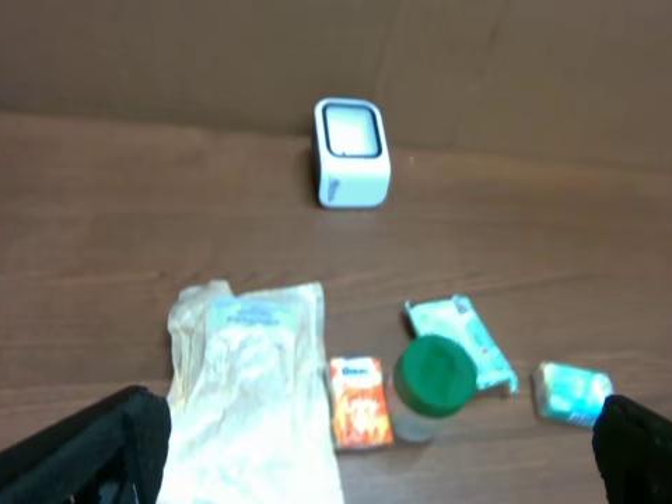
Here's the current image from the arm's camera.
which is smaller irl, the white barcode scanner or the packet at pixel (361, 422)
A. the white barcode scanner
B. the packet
B.

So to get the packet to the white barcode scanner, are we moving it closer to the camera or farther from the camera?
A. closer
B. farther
B.

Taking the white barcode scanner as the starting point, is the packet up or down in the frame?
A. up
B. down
B.

